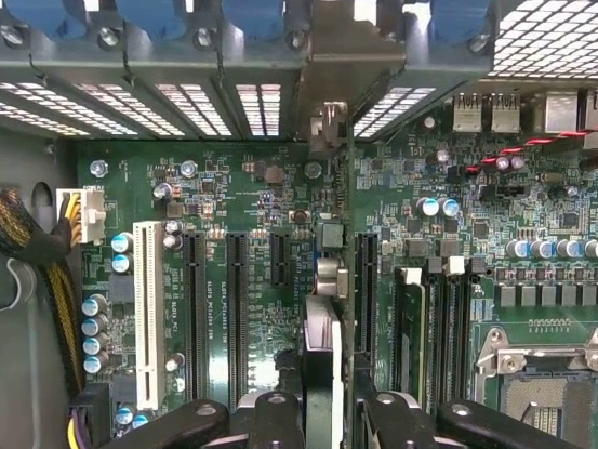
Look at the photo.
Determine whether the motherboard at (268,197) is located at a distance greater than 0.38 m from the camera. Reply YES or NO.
NO
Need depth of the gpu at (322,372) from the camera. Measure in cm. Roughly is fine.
12
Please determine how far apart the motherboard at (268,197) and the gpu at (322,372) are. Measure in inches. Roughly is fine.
4
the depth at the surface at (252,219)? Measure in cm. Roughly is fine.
20
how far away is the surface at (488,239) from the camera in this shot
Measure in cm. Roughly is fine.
21
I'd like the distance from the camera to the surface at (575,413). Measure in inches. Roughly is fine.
8
